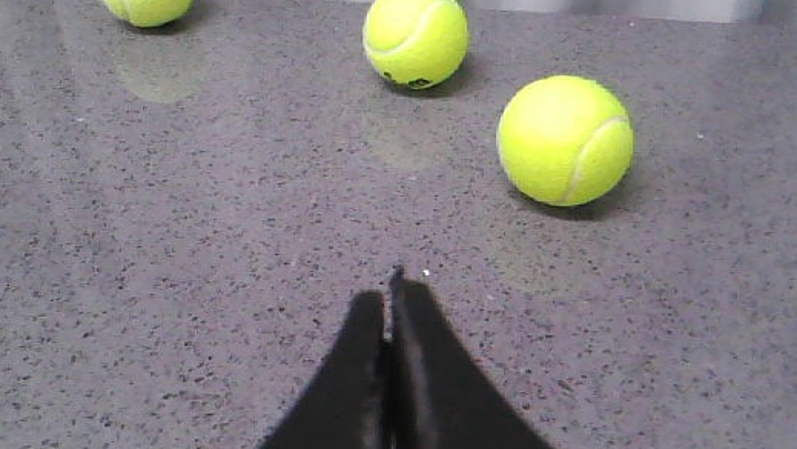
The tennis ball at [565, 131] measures six centimetres across.
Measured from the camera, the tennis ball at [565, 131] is thirty-six centimetres away.
